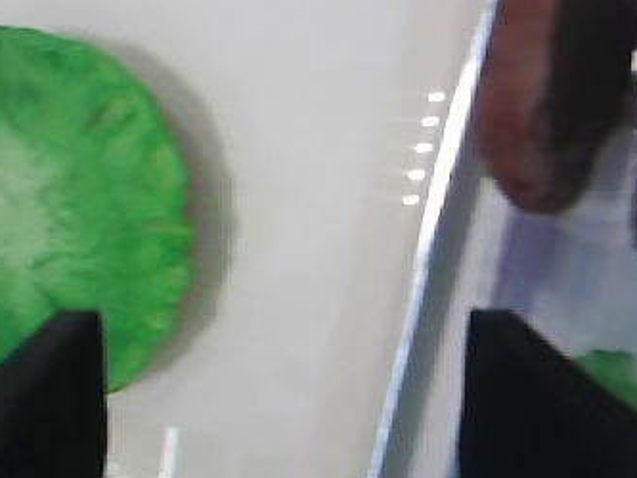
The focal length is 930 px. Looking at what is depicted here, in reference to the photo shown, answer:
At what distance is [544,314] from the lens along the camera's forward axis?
0.909 ft

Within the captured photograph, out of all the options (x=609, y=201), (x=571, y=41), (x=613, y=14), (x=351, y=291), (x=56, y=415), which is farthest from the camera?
(x=351, y=291)

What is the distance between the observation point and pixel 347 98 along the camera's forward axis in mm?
282

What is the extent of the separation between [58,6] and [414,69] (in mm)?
122

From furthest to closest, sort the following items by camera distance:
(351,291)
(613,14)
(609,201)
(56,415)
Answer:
1. (351,291)
2. (609,201)
3. (613,14)
4. (56,415)

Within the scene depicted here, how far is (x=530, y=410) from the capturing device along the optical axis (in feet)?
0.312

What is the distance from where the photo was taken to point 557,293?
10.84 inches

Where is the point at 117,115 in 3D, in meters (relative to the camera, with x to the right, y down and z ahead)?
(-0.061, -0.038, 0.282)

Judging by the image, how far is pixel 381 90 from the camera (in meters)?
0.279

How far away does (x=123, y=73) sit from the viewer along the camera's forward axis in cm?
28.0

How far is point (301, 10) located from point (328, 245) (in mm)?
73

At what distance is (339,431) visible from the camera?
29.6 cm

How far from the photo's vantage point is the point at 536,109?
0.181 meters

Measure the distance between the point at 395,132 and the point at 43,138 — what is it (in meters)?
0.110

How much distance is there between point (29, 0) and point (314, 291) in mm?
137

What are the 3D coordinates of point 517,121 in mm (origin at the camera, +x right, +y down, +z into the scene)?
(39, -23, 183)

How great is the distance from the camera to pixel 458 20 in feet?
0.888

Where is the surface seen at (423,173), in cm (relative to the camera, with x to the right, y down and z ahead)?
(3.1, -2.0, 27.9)

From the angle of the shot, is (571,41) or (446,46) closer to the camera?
(571,41)

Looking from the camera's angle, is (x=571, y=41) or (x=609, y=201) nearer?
(x=571, y=41)

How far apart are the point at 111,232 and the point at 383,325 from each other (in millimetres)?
89

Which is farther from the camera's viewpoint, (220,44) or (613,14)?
(220,44)

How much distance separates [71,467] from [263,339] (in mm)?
194
